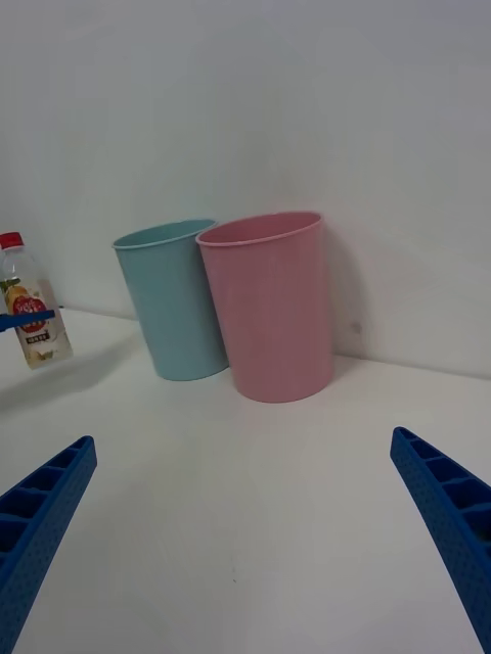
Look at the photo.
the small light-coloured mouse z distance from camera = Not found.
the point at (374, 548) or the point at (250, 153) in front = The point at (374, 548).
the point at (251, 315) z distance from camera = 48.8 centimetres.
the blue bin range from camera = 57.0 centimetres.
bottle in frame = Yes.
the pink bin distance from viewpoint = 47.3 centimetres.
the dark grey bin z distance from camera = Not found.
